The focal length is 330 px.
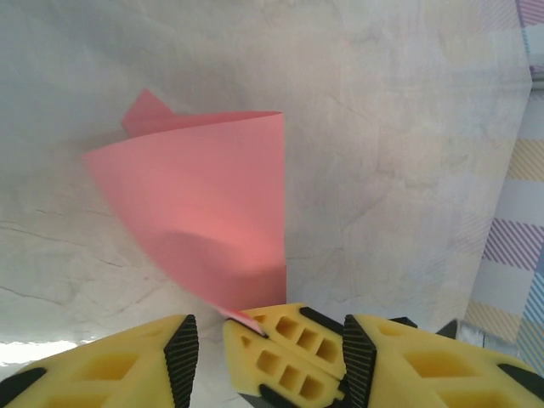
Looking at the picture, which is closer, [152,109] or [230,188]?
[152,109]

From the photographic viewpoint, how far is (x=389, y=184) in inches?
12.78

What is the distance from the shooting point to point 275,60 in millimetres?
200

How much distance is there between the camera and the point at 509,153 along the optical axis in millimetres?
624

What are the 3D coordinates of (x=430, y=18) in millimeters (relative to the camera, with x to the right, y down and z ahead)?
(159, -182, 321)

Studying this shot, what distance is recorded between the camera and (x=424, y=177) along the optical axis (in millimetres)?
379

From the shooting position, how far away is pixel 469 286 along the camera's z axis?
0.601 m

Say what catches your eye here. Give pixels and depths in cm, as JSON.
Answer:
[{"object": "paper", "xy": [204, 204], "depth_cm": 17.5}]

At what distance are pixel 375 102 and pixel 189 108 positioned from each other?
0.581ft

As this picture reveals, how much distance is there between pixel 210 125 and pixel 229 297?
100 millimetres

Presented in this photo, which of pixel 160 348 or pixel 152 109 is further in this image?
pixel 152 109

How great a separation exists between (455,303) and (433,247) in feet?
0.619

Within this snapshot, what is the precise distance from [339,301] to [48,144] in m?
0.255

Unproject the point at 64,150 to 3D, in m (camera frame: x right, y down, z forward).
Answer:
(-0.083, -0.022, 0.134)

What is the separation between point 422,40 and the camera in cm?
31.8

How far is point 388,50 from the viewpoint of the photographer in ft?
0.919

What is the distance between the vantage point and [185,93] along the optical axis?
166mm

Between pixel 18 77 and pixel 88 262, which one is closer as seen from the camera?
pixel 18 77
